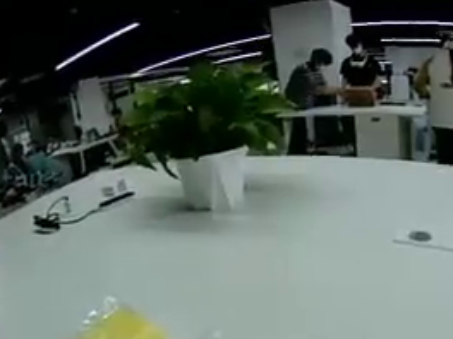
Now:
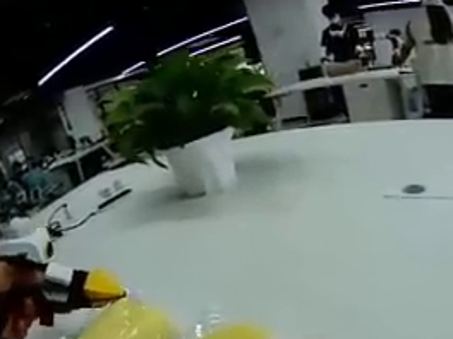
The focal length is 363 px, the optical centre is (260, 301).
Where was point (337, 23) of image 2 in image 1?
[358, 53]
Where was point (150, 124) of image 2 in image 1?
[165, 130]
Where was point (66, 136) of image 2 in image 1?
[73, 125]
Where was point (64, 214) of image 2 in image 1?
[64, 207]
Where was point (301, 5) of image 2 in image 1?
[326, 30]
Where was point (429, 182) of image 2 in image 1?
[436, 230]
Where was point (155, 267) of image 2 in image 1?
[154, 280]
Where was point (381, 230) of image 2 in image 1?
[387, 275]
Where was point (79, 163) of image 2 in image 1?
[83, 155]
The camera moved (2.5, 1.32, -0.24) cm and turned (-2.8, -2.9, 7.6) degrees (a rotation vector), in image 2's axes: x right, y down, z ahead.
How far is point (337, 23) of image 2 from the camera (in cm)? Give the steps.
In image 1: (358, 53)
Lens distortion: too large to triangulate
Depth ~ 320.6 cm
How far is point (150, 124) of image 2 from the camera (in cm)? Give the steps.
In image 1: (165, 130)
Lens distortion: too large to triangulate
Depth ~ 66.0 cm
